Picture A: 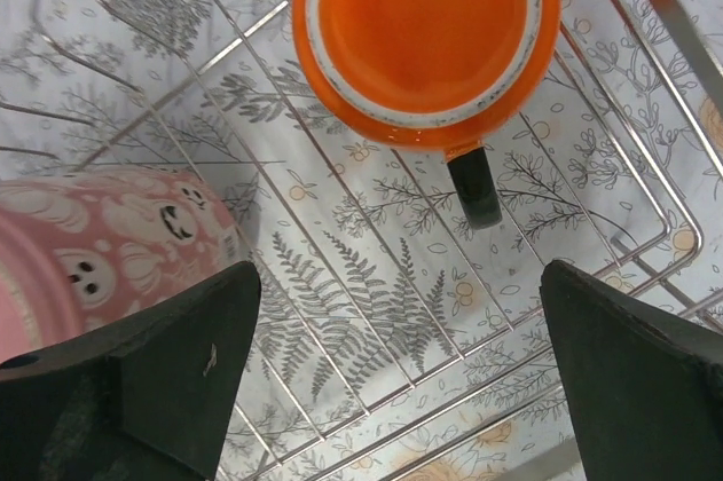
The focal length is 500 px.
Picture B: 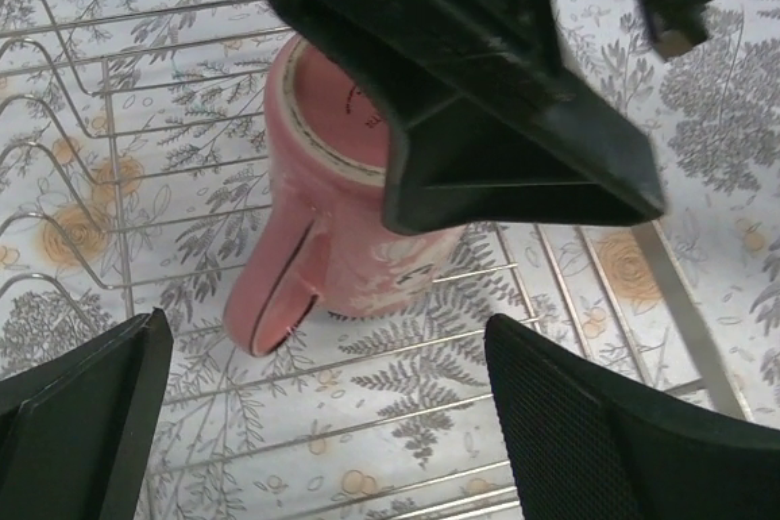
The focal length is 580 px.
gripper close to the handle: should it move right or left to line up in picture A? right
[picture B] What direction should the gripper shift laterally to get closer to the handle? left
